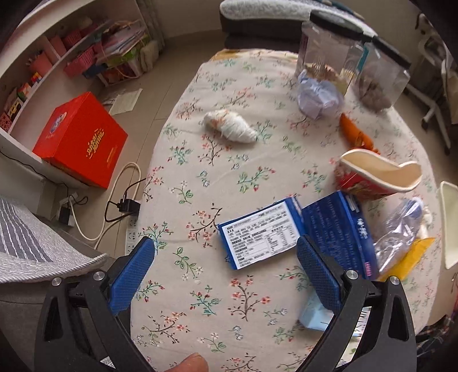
The real-world distance between the table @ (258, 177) and the flattened blue carton @ (259, 233) is approximately 7.7 centimetres.
The flattened blue carton is roughly 5.5 centimetres across.
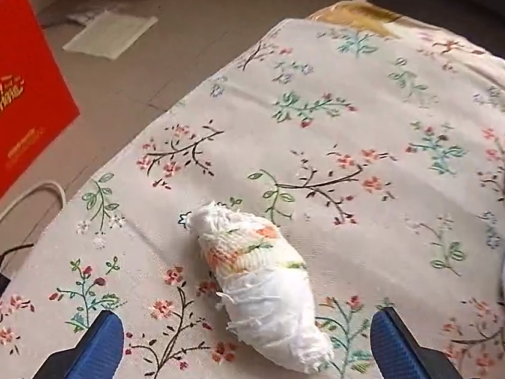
The real-world distance between the table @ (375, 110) and the white tissue wad @ (261, 285) is approximately 14.3 centimetres.
The white tissue wad is roughly 3.7 centimetres across.
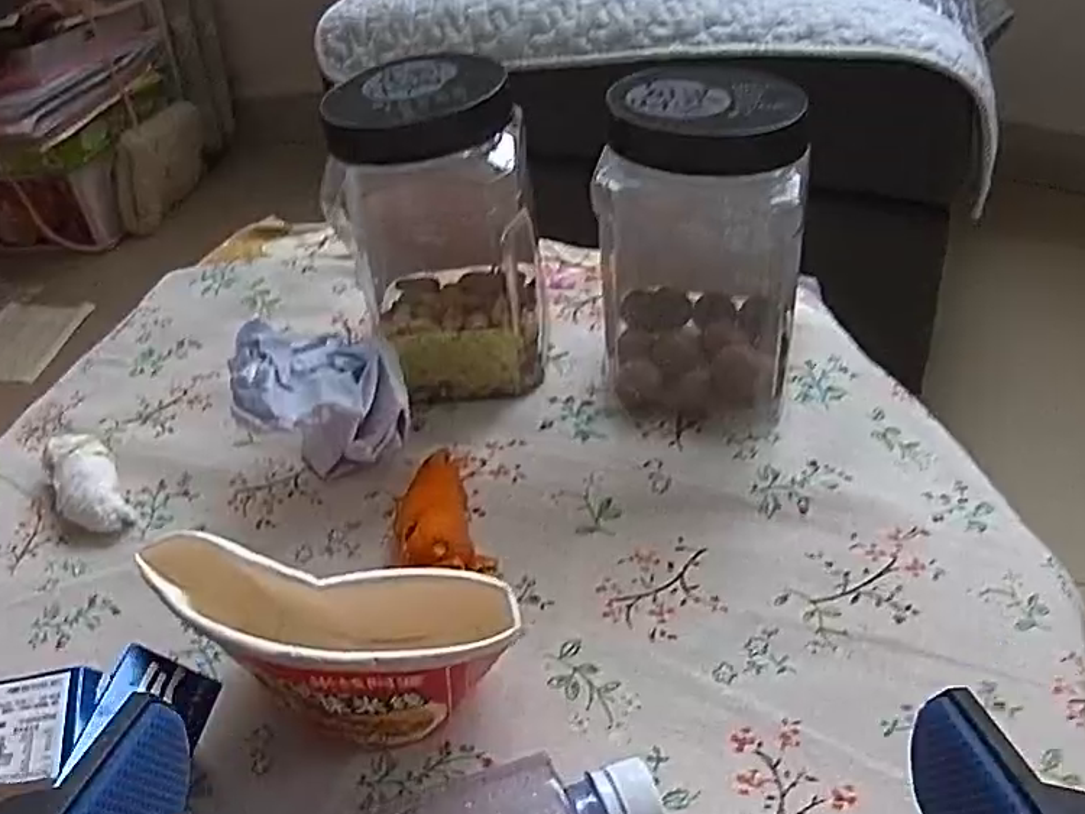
The real-world distance between the orange scrap @ (436, 511) and the squashed noodle cup @ (339, 641) is approximately 11.6 centimetres.
The lilac paper ball is roughly 8.4 centimetres across.
